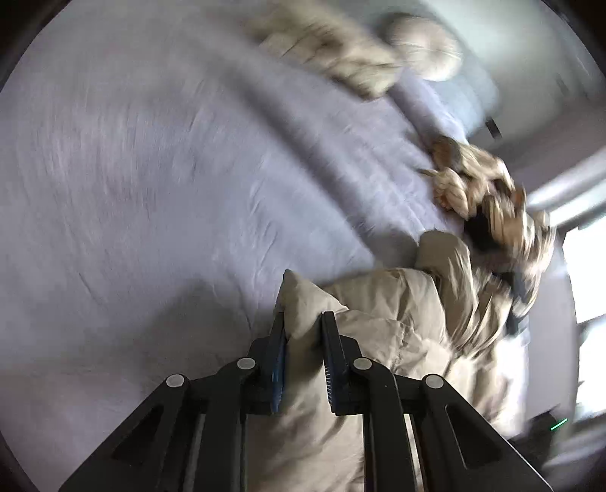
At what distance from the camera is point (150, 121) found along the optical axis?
15.6 centimetres

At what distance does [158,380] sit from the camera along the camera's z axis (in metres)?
0.105

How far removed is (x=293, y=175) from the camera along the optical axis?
219mm

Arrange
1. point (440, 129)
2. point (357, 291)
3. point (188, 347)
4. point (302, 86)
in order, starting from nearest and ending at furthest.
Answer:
point (188, 347), point (357, 291), point (302, 86), point (440, 129)

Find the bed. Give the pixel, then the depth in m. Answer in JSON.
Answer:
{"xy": [152, 170], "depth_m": 0.143}

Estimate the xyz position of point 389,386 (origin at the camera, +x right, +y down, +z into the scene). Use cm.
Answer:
(2.7, 4.1, 6.4)

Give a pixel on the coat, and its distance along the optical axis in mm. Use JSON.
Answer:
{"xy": [379, 322], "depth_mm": 157}

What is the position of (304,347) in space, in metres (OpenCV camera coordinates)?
(0.000, 0.043, 0.108)

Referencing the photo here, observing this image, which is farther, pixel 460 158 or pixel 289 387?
pixel 460 158

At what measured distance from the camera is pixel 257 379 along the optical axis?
0.075m

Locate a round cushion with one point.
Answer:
(424, 45)

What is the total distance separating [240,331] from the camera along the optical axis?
143mm

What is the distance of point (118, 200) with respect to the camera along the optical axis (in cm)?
12.3

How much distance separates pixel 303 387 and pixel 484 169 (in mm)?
687

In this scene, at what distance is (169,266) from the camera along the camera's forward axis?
0.433 feet

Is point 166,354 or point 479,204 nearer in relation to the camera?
point 166,354

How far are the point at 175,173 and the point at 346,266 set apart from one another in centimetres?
16.7

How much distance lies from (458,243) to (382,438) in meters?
0.252

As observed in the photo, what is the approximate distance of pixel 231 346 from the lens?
0.448ft

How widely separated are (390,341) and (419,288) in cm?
7.3
